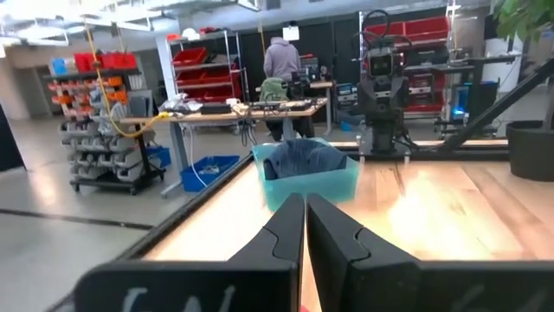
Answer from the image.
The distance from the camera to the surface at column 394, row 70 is 55.8cm.
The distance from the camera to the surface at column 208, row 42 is 466.8cm.
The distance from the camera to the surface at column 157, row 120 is 238.5cm.
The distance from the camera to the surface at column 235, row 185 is 67.0cm.
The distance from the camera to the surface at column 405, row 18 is 381.2cm.
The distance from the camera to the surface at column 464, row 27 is 358.4cm.
